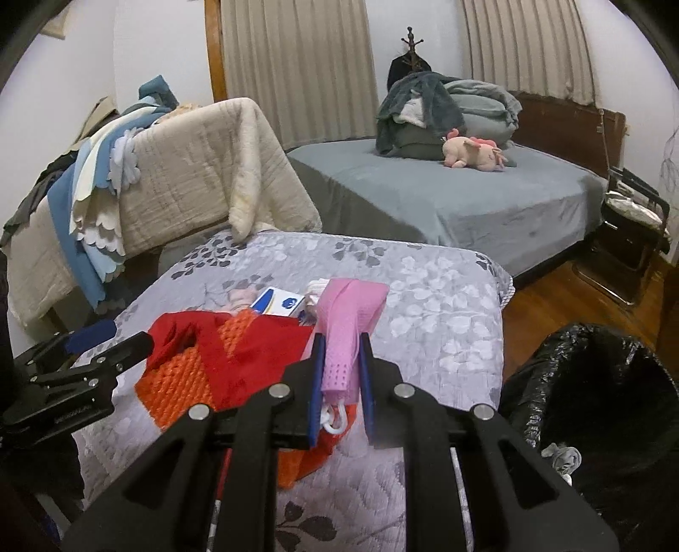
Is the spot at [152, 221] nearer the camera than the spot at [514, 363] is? yep
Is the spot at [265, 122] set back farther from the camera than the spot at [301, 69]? nope
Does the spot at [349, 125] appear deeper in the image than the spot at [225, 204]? yep
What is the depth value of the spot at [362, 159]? about 126.8cm
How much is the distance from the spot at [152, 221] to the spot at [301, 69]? about 226.4cm
